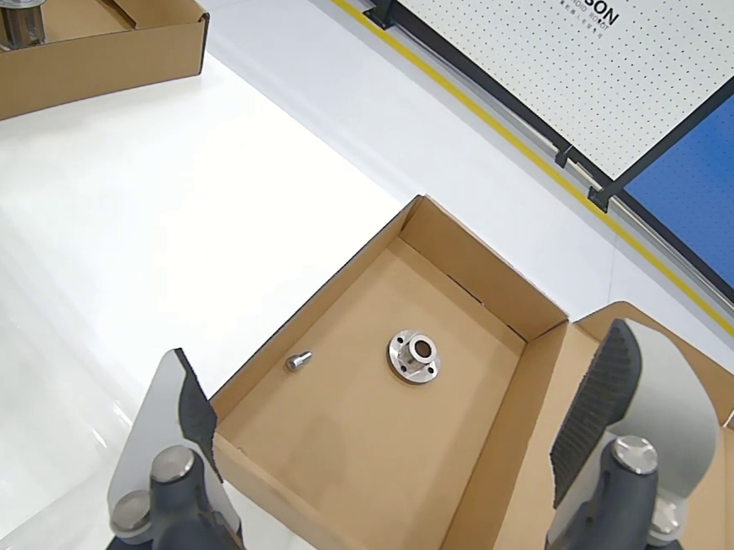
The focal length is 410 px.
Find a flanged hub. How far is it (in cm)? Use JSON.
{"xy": [412, 352], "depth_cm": 37.6}
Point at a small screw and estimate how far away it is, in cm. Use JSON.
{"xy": [296, 359], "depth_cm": 33.4}
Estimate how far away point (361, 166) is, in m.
1.301
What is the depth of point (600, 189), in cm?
176.9
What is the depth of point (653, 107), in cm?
148.3
